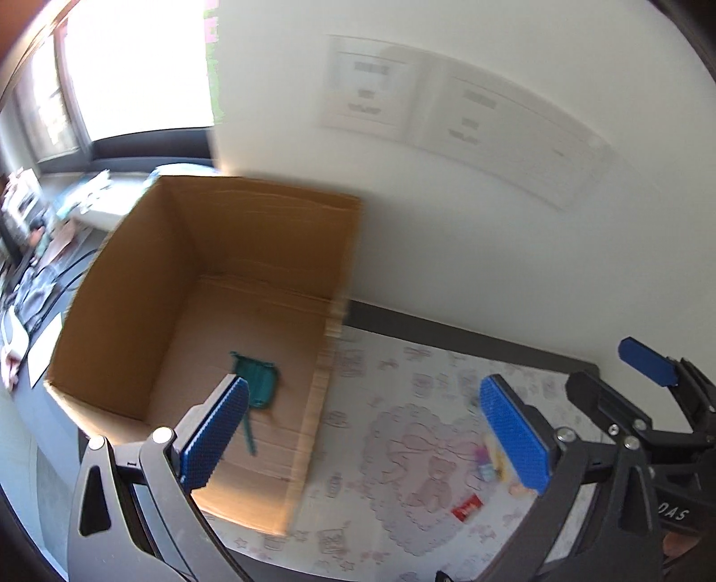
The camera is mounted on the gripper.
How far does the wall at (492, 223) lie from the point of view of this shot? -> 27 cm
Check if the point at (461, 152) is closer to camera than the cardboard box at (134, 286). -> yes
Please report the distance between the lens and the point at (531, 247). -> 28 cm
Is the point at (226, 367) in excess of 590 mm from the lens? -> no
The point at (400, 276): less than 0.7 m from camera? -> yes
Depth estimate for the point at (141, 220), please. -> 26 cm
